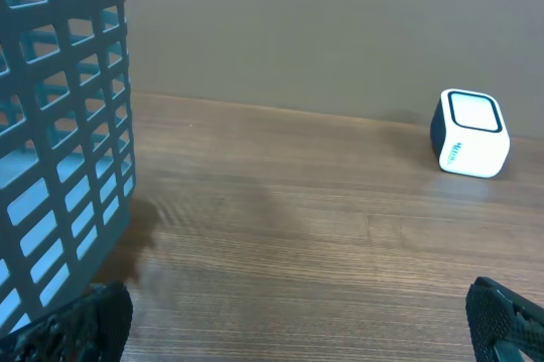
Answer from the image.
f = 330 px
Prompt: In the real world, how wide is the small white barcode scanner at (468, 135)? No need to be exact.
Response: 11 centimeters.

